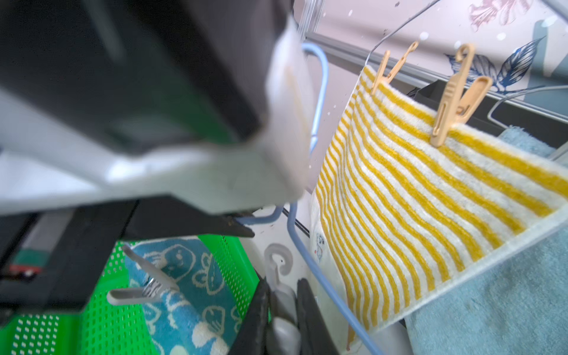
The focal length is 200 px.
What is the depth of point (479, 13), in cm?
38.9
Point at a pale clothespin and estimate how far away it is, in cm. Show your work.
Position in the image: (456, 109)
Edges: (443, 92), (479, 104)
Apparent size = sqrt((479 - 443)**2 + (104 - 92)**2) = 38 px
Real size ~ 3.0 cm
Distance = focal length * real size / apparent size = 200 * 3.0 / 38 = 15.8 cm
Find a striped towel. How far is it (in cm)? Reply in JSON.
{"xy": [421, 212], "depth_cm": 19.5}
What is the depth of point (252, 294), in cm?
29.4
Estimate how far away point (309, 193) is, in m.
0.70
